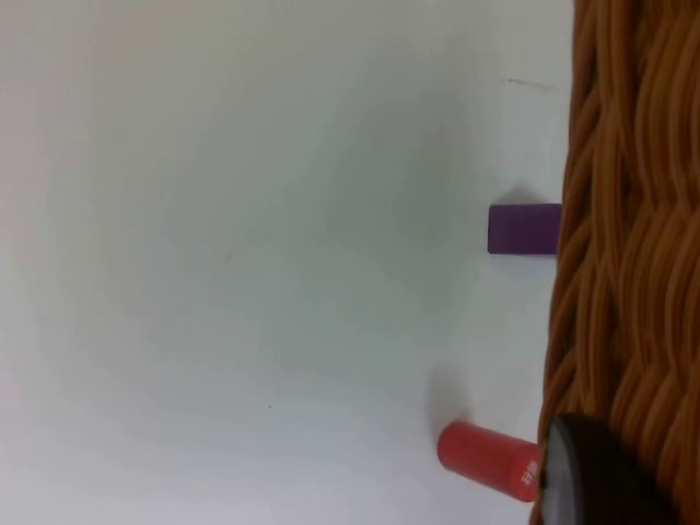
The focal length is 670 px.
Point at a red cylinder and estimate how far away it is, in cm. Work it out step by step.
Pixel: (501, 462)
Opposite edges: (482, 483), (497, 433)
Apparent span = sqrt((497 - 482)^2 + (483 - 433)^2) = 52 px
Physical span ≈ 2.7 cm
Distance = focal length * physical span / apparent span = 670 * 2.7 / 52 = 34.8 cm
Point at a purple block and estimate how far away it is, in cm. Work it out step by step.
Pixel: (521, 229)
Opposite edges: (524, 205), (524, 254)
Apparent span = 254 - 205 = 49 px
Physical span ≈ 3.0 cm
Distance = focal length * physical span / apparent span = 670 * 3.0 / 49 = 41.0 cm
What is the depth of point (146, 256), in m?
0.313
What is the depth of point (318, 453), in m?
0.348
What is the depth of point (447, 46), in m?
0.394
